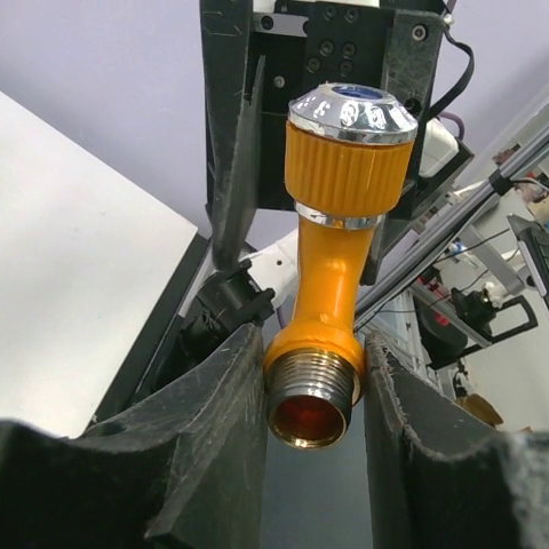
1. Is the orange-yellow faucet on the gripper's line, within 3 centimeters?
a) Yes
b) No
b
2. Is the bare threaded socket positioned less than 8 centimeters from the arm's fingertips?
a) No
b) Yes
b
3. What forward distance along the gripper's axis separates the fingertips from the orange-yellow faucet?
1.9 centimeters
